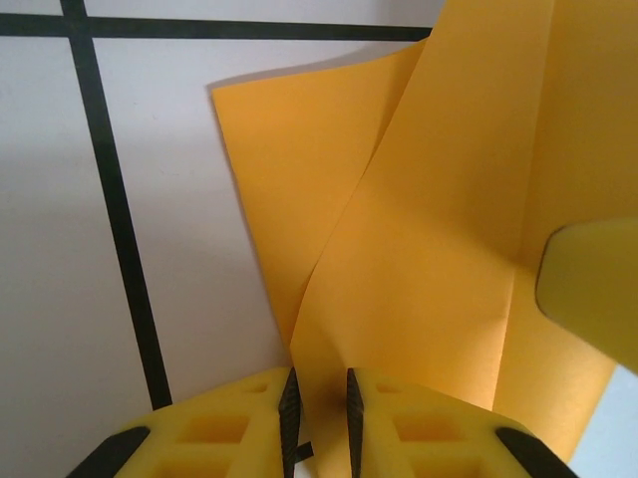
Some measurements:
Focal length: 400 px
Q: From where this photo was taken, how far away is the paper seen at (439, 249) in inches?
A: Approx. 4.1 in.
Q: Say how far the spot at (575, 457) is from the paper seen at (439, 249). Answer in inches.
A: Approx. 4.3 in.
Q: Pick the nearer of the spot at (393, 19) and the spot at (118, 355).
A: The spot at (118, 355).
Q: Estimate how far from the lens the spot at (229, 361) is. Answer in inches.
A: Approx. 3.5 in.
